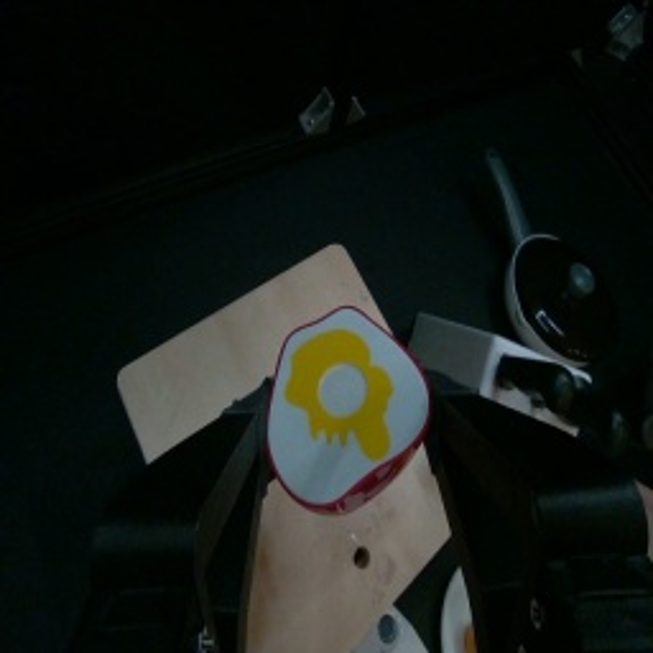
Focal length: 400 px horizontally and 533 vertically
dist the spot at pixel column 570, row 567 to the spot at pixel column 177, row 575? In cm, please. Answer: 6.9 centimetres
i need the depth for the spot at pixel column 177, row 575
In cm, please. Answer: 6.9 centimetres
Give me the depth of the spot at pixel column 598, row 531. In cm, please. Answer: 7.1 centimetres
